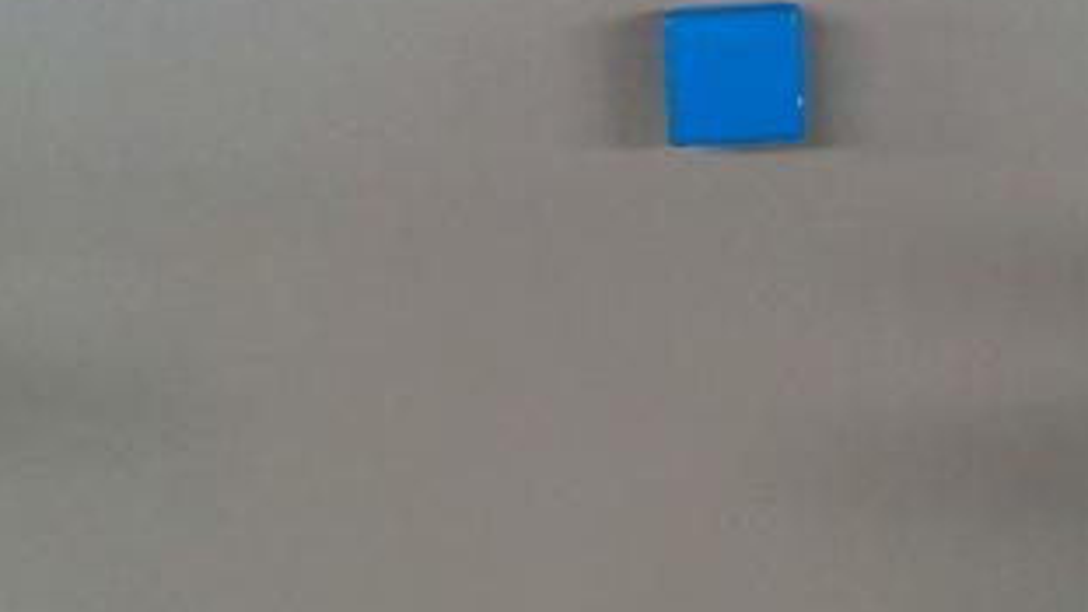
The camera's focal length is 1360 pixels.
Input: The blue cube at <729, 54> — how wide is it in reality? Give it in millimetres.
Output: 49 mm
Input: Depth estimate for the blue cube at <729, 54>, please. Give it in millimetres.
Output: 492 mm
